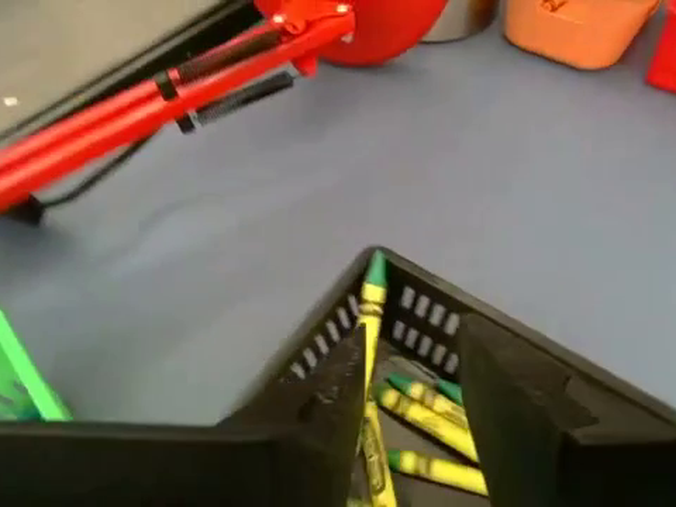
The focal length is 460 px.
Comparing the surface at [348, 183] with the surface at [38, 337], the nearer to the camera is the surface at [38, 337].
In this image, the depth of the surface at [421, 328] is roughly 18.1 centimetres.
In this image, the depth of the surface at [472, 266] is roughly 23.4 centimetres.
Seen from the camera, the surface at [311, 154] lies at a depth of 28.5 centimetres.
The estimated depth of the surface at [327, 137] from the camera is 29.3 centimetres.
